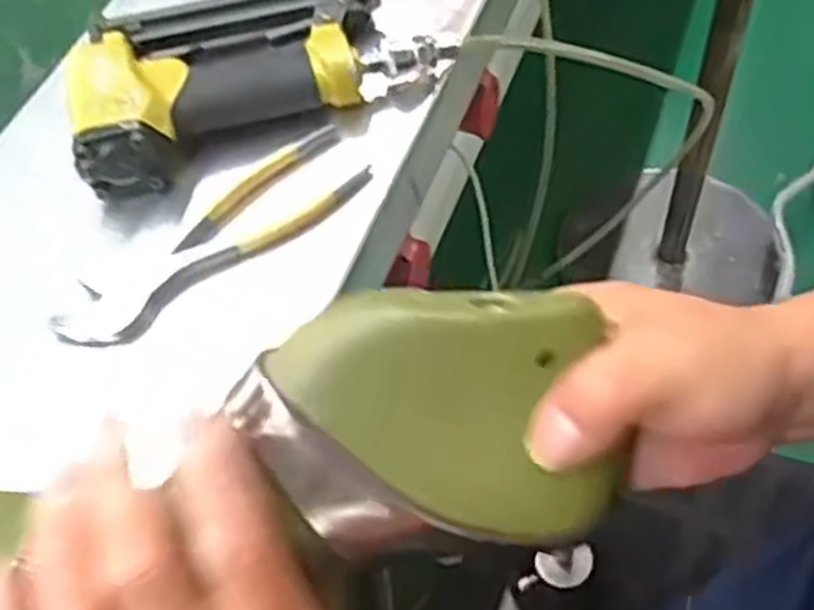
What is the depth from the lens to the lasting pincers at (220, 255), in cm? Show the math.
Edges: (51, 332), (342, 133)
Physical size across the line of sight ≈ 20.1 cm
Size in pixels = sqrt((342 - 51)^2 + (332 - 133)^2) = 353 px
Focal length ≈ 900 px
Distance = focal length * physical size / size in pixels = 900 * 20.1 / 353 = 51.2 cm
